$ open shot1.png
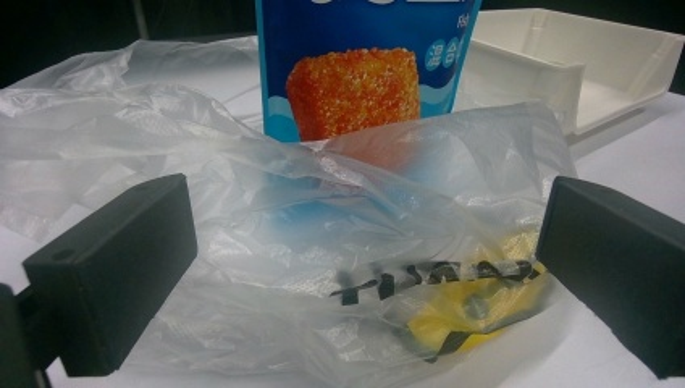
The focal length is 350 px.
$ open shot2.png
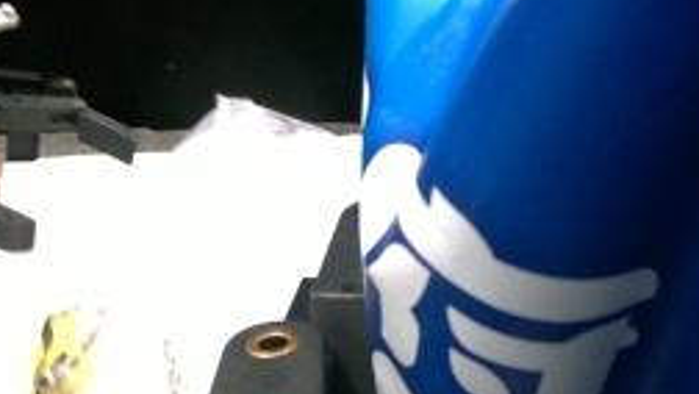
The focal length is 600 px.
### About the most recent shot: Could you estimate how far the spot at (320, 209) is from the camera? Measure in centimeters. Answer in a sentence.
It's about 48.1 cm away.

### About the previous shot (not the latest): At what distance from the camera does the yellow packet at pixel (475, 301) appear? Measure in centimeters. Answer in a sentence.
The camera is 14.8 cm from the yellow packet at pixel (475, 301).

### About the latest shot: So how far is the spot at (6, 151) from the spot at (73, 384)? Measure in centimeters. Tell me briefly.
Best guess: 17.2 cm.

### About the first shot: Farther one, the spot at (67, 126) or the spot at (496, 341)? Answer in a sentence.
That would be the spot at (496, 341).

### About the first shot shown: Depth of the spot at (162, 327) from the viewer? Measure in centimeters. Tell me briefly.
Around 13.5 cm.

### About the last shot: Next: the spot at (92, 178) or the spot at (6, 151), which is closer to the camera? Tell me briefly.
the spot at (6, 151)

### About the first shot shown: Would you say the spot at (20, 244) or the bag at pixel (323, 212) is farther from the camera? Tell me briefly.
The spot at (20, 244).

